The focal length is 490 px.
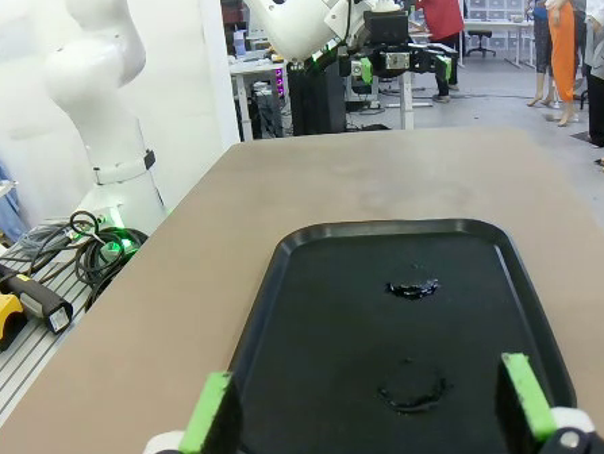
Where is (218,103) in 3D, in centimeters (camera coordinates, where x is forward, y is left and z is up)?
(180.1, 32.6, 47.4)

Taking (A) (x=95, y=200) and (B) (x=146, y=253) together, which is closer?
(B) (x=146, y=253)

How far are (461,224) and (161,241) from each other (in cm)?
38.5

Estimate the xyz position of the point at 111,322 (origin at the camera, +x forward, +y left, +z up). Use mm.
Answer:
(480, 203, -101)

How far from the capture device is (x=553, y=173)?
676 mm

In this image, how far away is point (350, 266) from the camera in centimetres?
51.9

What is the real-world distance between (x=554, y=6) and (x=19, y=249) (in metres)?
3.967

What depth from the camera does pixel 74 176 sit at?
2.099 metres

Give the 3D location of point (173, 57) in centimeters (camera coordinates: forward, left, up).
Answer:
(171.7, 49.3, 64.0)

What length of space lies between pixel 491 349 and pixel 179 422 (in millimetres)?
261

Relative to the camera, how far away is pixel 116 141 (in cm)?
78.6

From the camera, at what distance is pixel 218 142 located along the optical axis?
184.8 cm

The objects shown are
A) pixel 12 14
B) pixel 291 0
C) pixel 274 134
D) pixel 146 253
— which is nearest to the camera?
pixel 146 253

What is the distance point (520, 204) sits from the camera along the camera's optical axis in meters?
0.601

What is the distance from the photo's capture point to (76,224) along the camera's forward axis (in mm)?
804

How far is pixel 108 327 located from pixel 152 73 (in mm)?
1512

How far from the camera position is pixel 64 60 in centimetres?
65.8

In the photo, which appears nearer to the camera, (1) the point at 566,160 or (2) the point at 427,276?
(2) the point at 427,276

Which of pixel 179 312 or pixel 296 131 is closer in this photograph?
pixel 179 312

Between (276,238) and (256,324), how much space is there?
0.594 feet

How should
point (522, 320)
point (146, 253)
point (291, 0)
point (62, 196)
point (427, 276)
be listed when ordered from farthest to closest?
point (62, 196)
point (291, 0)
point (146, 253)
point (427, 276)
point (522, 320)

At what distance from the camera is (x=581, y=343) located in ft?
1.176

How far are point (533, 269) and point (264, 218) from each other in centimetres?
35.3
